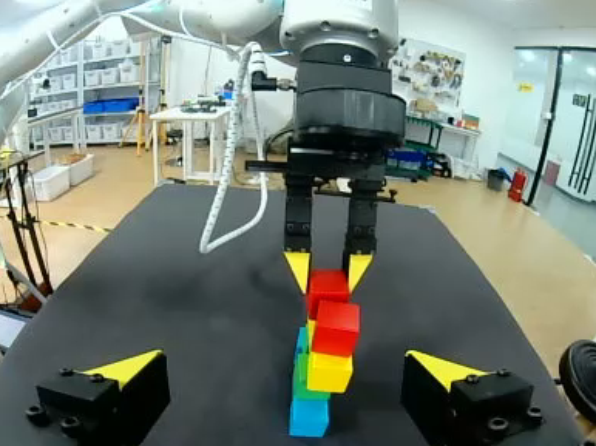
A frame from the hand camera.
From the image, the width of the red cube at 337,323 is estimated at 0.031 meters.
